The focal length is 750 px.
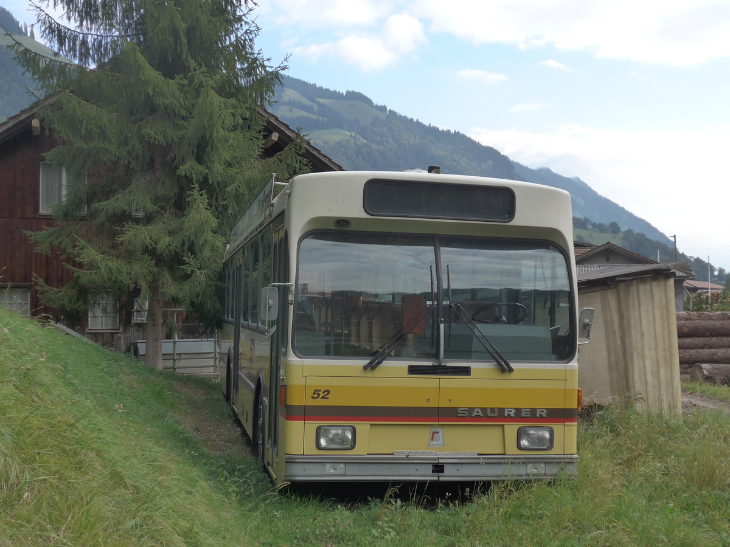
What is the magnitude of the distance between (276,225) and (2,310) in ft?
10.6

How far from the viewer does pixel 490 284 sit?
634 cm

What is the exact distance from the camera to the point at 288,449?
19.7ft

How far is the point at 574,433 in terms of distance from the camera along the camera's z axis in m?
6.45

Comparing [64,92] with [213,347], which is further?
[213,347]

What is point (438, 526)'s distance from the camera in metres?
5.84

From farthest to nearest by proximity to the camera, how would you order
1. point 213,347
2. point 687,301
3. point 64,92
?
1. point 687,301
2. point 213,347
3. point 64,92

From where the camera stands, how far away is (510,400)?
20.6ft

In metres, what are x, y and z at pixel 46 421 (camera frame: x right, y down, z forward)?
(-2.06, 0.96, 4.88)

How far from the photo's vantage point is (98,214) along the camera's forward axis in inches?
704

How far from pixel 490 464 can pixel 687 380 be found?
1328 centimetres

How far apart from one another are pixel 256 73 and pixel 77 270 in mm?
6503

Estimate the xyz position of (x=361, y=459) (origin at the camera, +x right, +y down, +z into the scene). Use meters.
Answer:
(-0.03, 1.50, 6.05)

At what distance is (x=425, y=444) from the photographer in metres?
6.20

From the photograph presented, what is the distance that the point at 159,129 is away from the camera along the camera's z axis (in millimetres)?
17156

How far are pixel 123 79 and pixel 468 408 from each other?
13.6 m

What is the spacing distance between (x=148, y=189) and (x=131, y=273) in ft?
7.17

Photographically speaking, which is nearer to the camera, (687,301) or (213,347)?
(213,347)

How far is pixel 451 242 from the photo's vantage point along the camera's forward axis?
6.43 metres

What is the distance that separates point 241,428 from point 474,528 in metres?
6.97

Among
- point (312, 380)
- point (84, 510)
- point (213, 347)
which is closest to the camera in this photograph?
point (84, 510)

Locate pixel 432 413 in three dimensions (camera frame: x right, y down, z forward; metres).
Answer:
(0.56, 1.15, 6.18)

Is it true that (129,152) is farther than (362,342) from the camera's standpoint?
Yes
